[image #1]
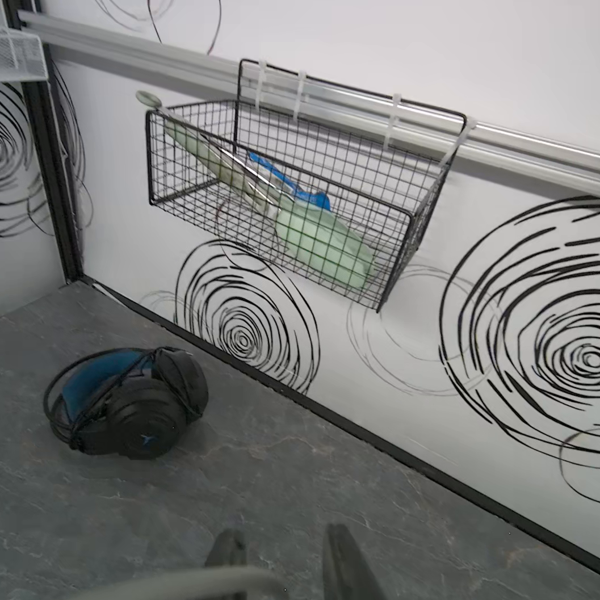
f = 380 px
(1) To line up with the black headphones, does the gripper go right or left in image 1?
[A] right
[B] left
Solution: [B]
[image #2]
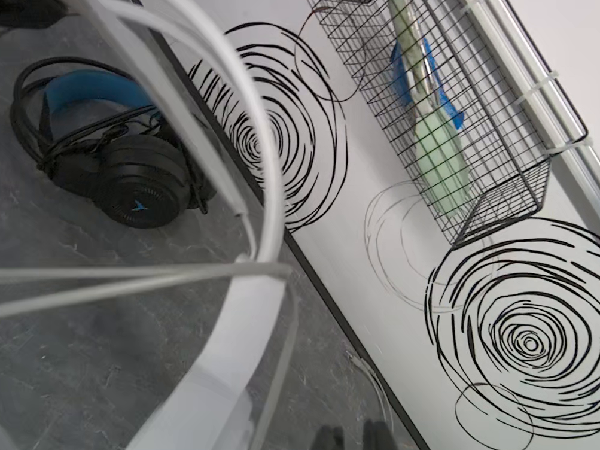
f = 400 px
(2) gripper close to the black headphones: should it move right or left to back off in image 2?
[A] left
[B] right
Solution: [B]
